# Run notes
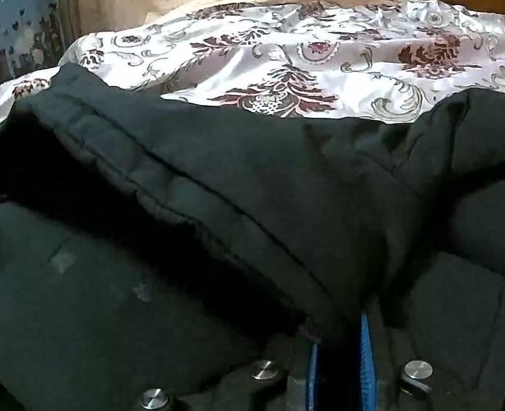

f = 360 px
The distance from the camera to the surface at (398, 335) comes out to 86 millimeters.
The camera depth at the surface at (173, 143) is 130 millimeters.
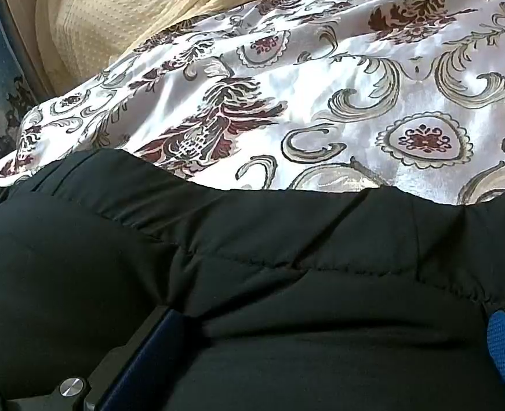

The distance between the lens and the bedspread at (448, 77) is 248 millimeters.
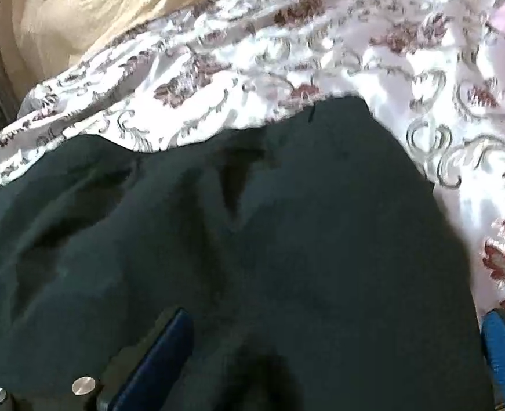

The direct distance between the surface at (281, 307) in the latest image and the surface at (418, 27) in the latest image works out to 598 millimeters.
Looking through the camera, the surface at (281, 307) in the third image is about 133 millimeters away.
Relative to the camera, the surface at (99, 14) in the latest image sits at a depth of 1054 millimeters.
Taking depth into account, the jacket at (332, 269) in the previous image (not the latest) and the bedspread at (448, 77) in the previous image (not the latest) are 220 millimeters apart.
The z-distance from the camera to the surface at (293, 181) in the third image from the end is 125 millimeters.
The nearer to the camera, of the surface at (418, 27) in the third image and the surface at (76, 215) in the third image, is the surface at (76, 215) in the third image.
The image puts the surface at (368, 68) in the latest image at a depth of 447 millimeters.
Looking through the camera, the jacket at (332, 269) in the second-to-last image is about 127 millimeters away.
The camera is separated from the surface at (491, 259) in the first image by 136 millimeters.
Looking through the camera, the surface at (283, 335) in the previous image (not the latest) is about 119 millimeters away.
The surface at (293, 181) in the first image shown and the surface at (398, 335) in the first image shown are 63 millimeters apart.
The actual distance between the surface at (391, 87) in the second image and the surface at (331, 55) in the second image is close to 129 millimeters.
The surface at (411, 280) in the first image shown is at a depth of 139 millimeters.
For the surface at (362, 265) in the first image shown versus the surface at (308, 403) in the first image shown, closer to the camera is the surface at (308, 403) in the first image shown.
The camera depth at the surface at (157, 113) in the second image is 405 millimeters.
